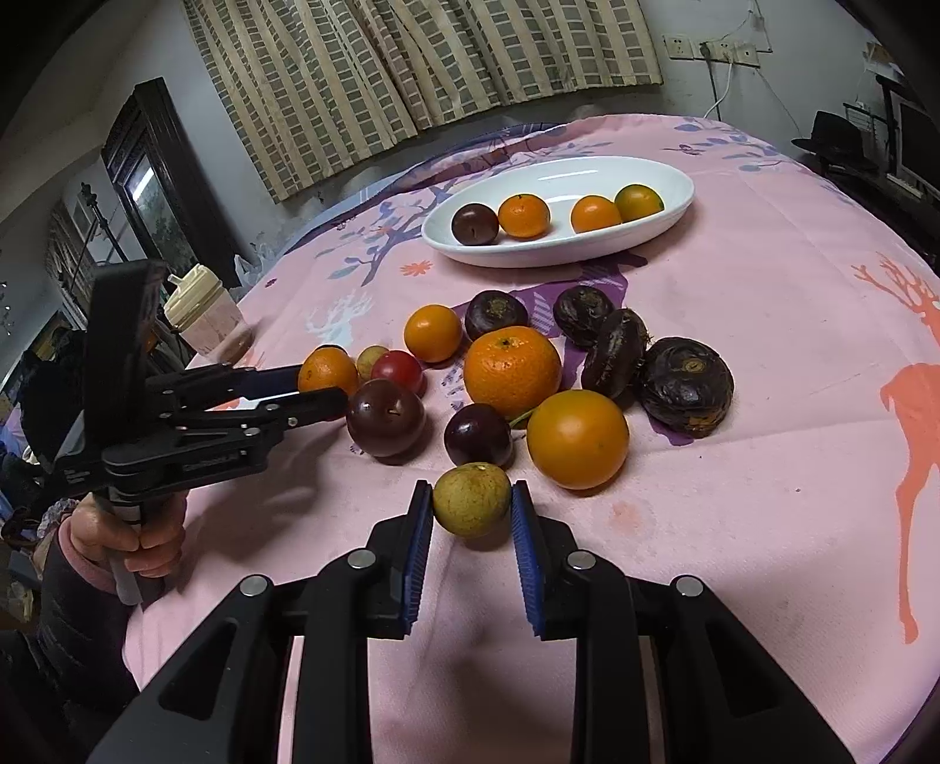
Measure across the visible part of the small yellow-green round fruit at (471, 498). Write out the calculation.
Real size ≈ 2.5 cm
Opposite edges: (471, 462), (471, 538)
Apparent size = 538 − 462 = 76 px
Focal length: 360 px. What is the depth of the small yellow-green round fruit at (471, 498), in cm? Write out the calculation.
Distance from the camera = focal length × real size / apparent size = 360 × 2.5 / 76 = 11.8 cm
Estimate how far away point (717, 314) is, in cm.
16.6
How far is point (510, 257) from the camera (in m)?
0.229
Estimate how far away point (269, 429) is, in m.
0.154
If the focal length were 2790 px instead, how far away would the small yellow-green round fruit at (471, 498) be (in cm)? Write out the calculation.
Distance from the camera = focal length × real size / apparent size = 2790 × 2.5 / 76 = 91.8 cm
